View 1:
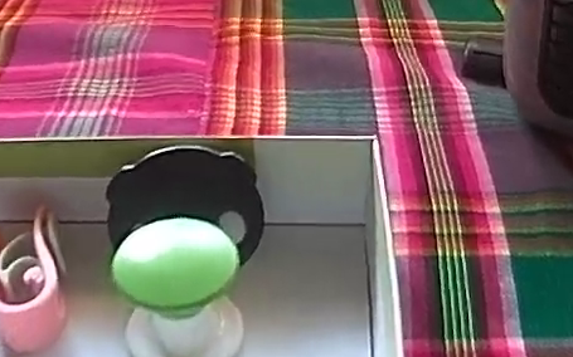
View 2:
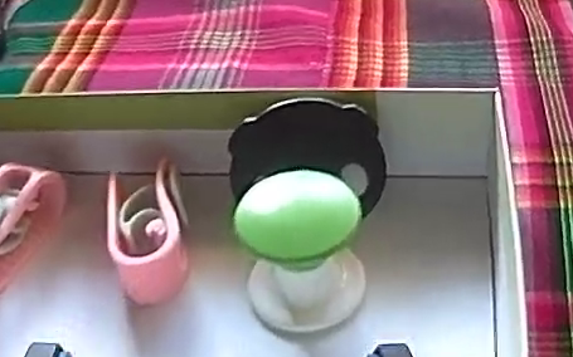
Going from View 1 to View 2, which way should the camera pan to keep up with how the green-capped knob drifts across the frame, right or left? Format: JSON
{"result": "right"}

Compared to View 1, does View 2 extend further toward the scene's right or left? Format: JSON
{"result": "left"}

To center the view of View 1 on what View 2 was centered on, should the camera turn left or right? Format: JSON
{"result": "left"}

